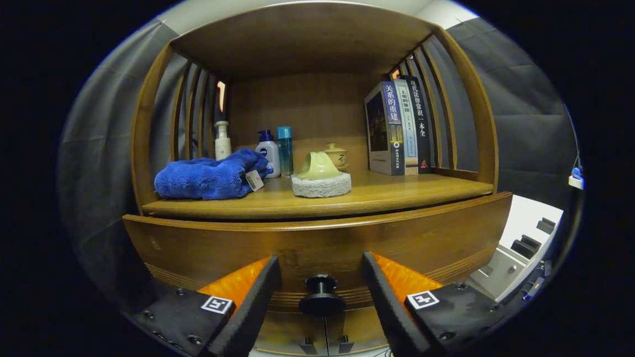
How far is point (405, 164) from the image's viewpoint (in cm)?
33.2

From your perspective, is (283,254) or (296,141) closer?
(283,254)

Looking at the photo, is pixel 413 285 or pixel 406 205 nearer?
pixel 413 285

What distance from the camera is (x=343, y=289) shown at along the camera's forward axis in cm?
14.1

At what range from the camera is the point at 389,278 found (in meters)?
0.099

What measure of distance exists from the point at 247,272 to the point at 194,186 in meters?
0.160

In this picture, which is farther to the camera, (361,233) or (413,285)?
(361,233)

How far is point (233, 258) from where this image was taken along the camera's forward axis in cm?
13.9

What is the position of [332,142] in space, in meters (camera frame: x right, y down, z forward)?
(0.040, -0.111, 0.475)

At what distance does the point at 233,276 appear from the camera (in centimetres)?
9.9

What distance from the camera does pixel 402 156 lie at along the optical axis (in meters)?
0.330

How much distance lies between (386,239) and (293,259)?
0.083 meters

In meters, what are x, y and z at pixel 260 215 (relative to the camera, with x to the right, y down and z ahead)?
(-0.055, 0.041, 0.163)

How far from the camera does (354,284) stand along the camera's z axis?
0.141m

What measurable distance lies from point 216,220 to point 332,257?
12.6 cm

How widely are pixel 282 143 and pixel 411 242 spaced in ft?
1.305

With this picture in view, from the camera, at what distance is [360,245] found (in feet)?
0.459

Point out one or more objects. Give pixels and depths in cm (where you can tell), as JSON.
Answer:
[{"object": "blue towel", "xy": [208, 178]}, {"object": "closed drawer", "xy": [208, 251], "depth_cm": 13.8}]
